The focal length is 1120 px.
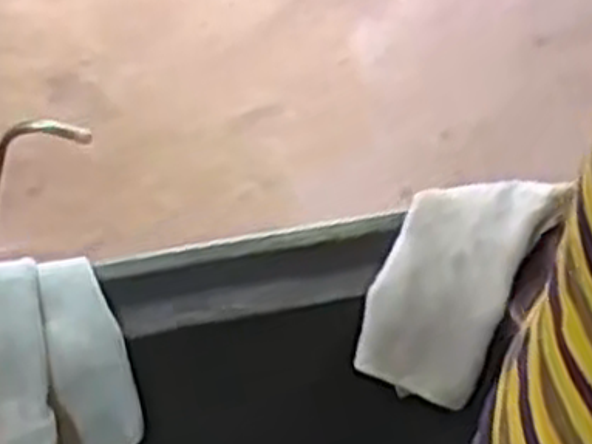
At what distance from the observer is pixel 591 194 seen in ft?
0.86

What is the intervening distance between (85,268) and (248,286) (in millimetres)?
98

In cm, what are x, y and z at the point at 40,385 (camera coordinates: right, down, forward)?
(-14.9, 9.6, 64.6)

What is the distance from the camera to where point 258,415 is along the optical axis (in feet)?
2.40

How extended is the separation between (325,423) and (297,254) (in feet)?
0.43

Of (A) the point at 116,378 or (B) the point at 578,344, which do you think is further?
(A) the point at 116,378

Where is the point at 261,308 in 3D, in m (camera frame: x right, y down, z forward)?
(-0.021, 0.053, 0.678)

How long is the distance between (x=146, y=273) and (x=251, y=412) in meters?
0.12

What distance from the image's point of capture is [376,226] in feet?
2.33

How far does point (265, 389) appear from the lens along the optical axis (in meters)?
0.72

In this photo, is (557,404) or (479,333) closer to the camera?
(557,404)

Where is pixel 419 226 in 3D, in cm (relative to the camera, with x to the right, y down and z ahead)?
(7.6, 0.3, 69.3)

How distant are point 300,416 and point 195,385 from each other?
0.09 metres

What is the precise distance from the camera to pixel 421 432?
779mm

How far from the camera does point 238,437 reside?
73.3 centimetres

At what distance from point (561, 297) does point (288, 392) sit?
46.5 centimetres

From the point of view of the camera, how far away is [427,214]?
69.8 cm

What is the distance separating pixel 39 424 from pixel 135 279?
0.340ft

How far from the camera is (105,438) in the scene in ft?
2.20

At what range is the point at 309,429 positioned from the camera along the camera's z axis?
752 millimetres

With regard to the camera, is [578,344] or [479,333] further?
[479,333]
